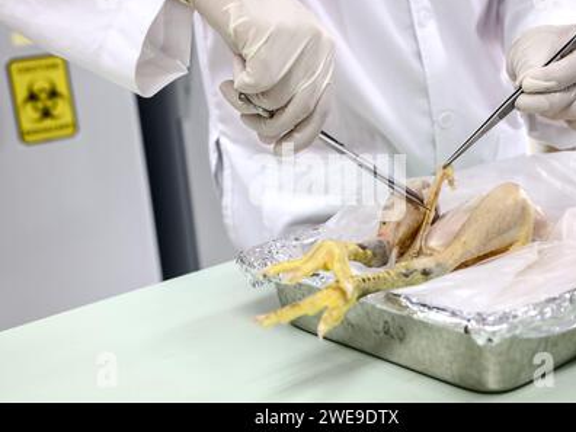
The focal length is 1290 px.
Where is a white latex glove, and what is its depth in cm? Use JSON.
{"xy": [565, 76], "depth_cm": 116.7}
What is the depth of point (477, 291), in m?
0.99
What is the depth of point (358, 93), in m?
1.26
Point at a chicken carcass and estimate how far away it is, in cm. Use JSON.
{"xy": [409, 248], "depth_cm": 111.5}
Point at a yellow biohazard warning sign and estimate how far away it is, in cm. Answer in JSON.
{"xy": [42, 98], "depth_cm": 172.6}
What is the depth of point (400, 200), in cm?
112.7
